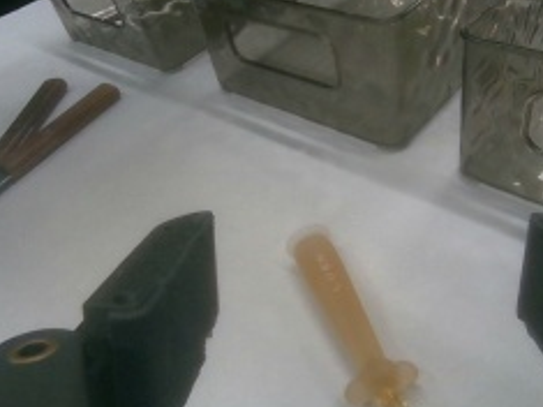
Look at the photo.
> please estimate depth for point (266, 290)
226 millimetres.
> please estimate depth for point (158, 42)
376 millimetres.
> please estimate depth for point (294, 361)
198 millimetres.
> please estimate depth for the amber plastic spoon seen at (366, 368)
179 millimetres.
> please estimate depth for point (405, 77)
245 millimetres.
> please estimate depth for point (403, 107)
257 millimetres.
